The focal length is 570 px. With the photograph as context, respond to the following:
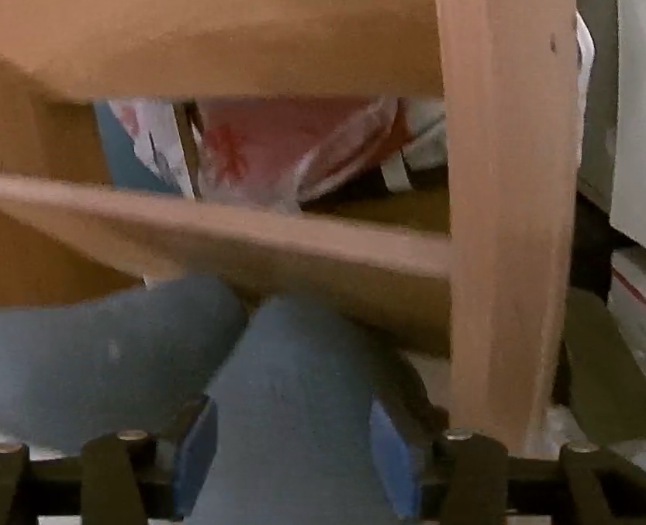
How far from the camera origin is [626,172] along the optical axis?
582 millimetres

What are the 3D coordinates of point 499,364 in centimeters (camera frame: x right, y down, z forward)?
(6.0, 3.4, 18.6)

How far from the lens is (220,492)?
18.9 cm

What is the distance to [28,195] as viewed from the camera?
1.000 feet

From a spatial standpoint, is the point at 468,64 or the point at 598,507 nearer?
the point at 598,507

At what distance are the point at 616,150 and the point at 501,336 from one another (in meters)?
0.530

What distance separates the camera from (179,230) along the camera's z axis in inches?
9.50

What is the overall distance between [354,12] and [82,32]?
6.84 inches

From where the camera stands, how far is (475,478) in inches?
3.15

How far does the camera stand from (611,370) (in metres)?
0.566

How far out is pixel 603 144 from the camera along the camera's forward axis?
619 millimetres

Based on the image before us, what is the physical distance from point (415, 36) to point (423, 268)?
0.340 feet

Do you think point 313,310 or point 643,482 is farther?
point 313,310

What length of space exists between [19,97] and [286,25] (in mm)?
286

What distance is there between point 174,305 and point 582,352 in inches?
18.83

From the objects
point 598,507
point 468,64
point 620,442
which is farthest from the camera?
point 620,442

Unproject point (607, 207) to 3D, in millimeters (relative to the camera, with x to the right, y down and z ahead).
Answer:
(351, -69, 648)

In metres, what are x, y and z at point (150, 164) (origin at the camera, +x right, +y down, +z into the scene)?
(-0.204, -0.117, 0.658)

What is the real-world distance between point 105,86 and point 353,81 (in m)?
0.183

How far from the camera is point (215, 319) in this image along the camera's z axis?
0.972ft

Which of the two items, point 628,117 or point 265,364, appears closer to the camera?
point 265,364

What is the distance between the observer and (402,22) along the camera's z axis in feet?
0.705

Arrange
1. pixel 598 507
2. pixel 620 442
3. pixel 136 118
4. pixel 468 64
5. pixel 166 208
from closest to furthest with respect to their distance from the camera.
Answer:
pixel 598 507, pixel 468 64, pixel 166 208, pixel 620 442, pixel 136 118
